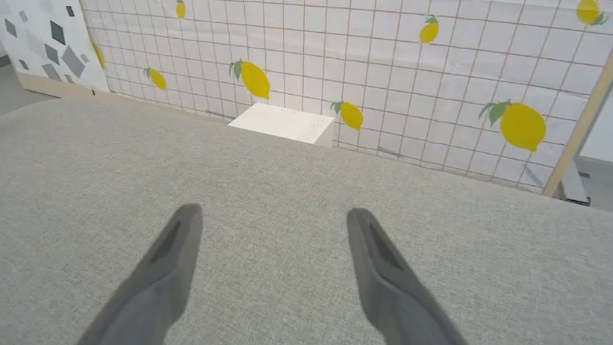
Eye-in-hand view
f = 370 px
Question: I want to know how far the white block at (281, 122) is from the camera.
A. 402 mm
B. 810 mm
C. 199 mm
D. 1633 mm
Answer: B

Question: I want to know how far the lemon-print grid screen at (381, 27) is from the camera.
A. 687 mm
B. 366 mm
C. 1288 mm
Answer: A

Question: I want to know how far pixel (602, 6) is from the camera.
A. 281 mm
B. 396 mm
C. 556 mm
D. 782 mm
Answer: C

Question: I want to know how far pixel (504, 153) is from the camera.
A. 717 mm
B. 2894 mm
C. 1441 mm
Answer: A

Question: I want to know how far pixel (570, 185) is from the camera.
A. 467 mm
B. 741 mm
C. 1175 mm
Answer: B

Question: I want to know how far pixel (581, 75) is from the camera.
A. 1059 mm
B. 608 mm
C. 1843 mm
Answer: B

